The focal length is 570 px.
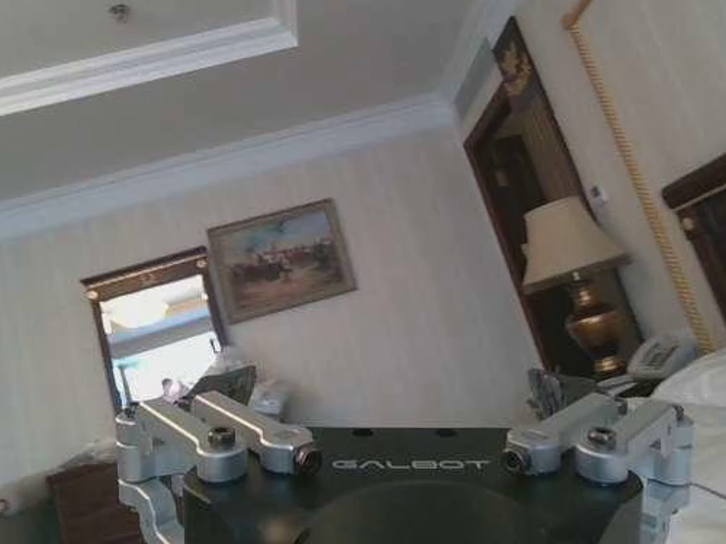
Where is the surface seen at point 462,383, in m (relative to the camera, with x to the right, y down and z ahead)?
(0.601, 0.675, 3.474)

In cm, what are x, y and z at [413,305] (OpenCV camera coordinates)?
(31.0, 20.4, 354.0)

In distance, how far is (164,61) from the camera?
2.63m

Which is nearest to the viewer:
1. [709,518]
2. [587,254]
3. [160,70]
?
[709,518]

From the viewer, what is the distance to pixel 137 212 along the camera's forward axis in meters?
3.52

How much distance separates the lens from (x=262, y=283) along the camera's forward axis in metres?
3.49

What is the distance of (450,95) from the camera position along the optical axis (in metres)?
3.66

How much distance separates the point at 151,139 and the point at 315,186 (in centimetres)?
101.8

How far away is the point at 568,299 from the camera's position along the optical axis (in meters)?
3.33

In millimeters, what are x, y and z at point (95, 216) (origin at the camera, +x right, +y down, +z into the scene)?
(-1654, -342, 3491)

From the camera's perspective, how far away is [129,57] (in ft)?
8.49

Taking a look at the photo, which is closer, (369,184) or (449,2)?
(449,2)

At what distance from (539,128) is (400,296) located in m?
1.35

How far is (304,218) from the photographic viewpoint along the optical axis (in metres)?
3.58

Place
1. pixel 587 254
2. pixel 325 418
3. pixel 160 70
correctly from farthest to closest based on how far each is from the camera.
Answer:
pixel 325 418, pixel 160 70, pixel 587 254

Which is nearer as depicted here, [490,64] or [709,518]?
[709,518]

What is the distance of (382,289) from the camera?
11.626 ft

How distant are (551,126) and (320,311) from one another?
170.9cm

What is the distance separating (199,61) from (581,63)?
1.71 metres

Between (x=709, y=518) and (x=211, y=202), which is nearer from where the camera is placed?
(x=709, y=518)

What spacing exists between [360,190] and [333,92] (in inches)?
25.49

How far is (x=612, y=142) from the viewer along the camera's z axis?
2.19 meters

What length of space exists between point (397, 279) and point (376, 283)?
130 mm
